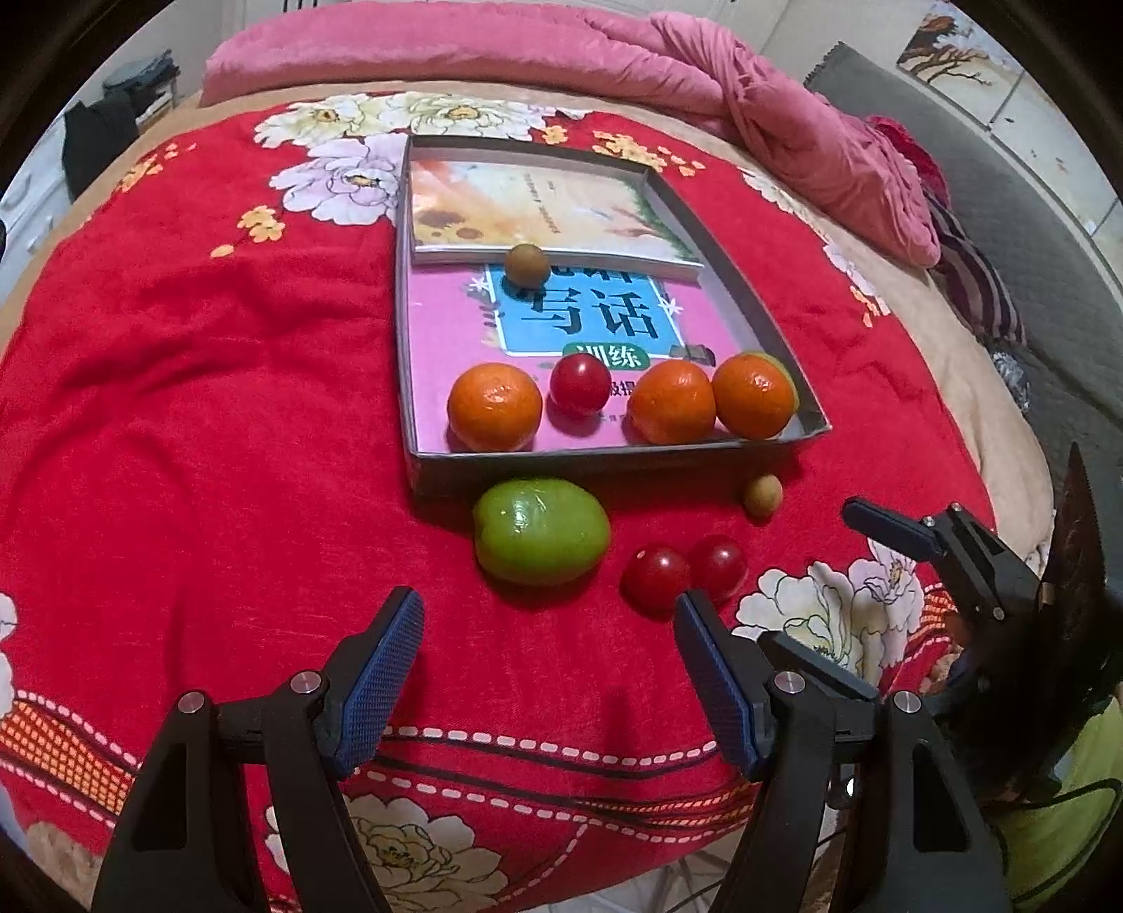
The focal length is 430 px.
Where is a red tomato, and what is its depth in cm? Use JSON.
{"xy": [579, 378], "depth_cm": 18.5}
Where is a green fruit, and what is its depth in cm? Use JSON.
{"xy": [540, 531], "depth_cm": 15.0}
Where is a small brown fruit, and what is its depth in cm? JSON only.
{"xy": [762, 492], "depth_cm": 20.7}
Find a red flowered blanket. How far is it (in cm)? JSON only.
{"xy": [208, 508], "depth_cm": 13.7}
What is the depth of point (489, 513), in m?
0.151
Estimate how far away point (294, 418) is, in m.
0.169
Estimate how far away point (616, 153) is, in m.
0.362
